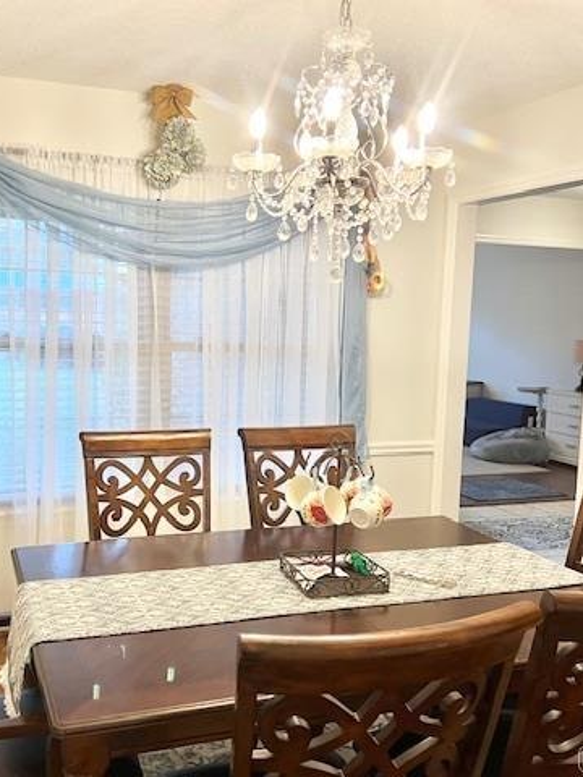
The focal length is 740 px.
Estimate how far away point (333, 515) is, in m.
1.821
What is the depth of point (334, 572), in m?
1.845
